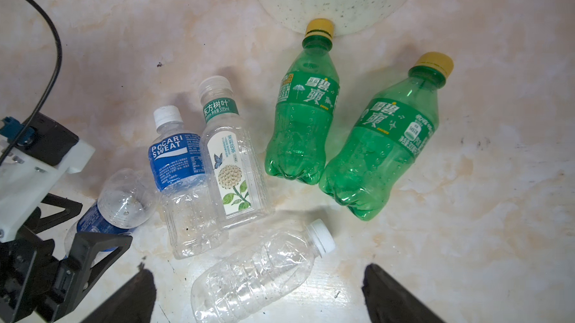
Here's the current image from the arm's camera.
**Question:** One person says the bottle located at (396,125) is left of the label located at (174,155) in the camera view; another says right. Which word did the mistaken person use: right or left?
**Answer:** left

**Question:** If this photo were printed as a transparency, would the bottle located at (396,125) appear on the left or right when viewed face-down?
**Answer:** left

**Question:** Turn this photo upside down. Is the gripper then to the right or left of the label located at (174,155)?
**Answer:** left

